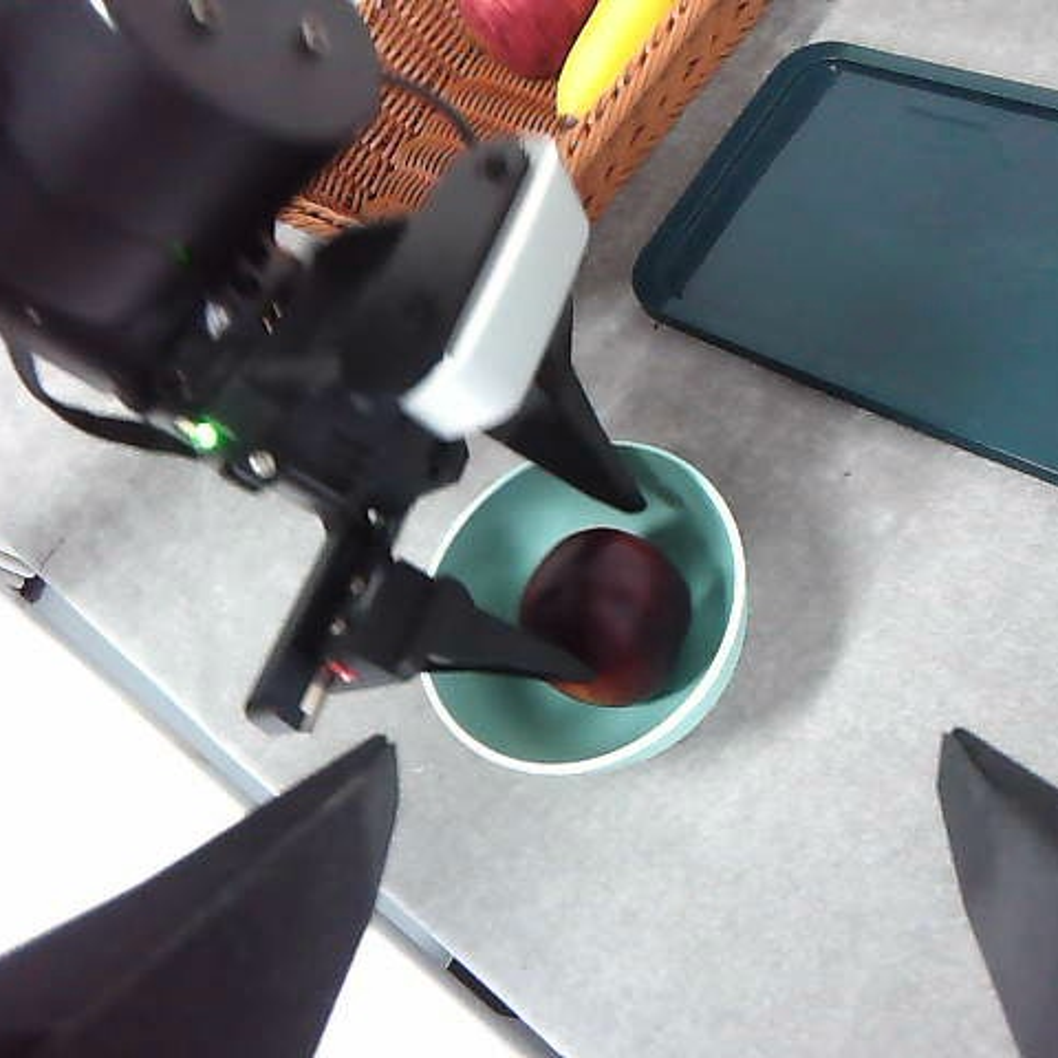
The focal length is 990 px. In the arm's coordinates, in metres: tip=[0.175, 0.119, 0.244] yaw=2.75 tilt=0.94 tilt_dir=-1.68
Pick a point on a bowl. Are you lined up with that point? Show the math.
Bowl: at (706, 554)
Spot straight below the gripper: (921, 962)
Error right in the image: about -0.057 m
Error up in the image: about 0.135 m
Image right, in the arm's axes = (cos(yaw), sin(yaw)) = (cos(2.75), sin(2.75)) = (-0.924, 0.382)
Image up, in the arm's axes = (-sin(yaw), cos(yaw)) = (-0.382, -0.924)
Move = error right * image right + error up * image up = -0.057 * (-0.924, 0.382) + 0.135 * (-0.382, -0.924) = (0.001, -0.147) m
New position = tip + move = (0.175, 0.119) + (0.001, -0.147) = (0.176, -0.028) m
Distance to move = sqrt(0.001^2 + (-0.147)^2) = 0.147 m
Lined up (within 0.02 m)? 0.147 >= 0.02, so no
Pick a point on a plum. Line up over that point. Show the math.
Plum: at (602, 611)
Spot straight below the gripper: (921, 962)
Error right in the image: about -0.082 m
Error up in the image: about 0.100 m
Image right, in the arm's axes = (cos(yaw), sin(yaw)) = (cos(2.75), sin(2.75)) = (-0.924, 0.382)
Image up, in the arm's axes = (-sin(yaw), cos(yaw)) = (-0.382, -0.924)
Move = error right * image right + error up * image up = -0.082 * (-0.924, 0.382) + 0.100 * (-0.382, -0.924) = (0.038, -0.124) m
New position = tip + move = (0.175, 0.119) + (0.038, -0.124) = (0.213, -0.005) m
Distance to move = sqrt(0.038^2 + (-0.124)^2) = 0.130 m
Already lined up (within 0.02 m)? 0.130 >= 0.02, so no
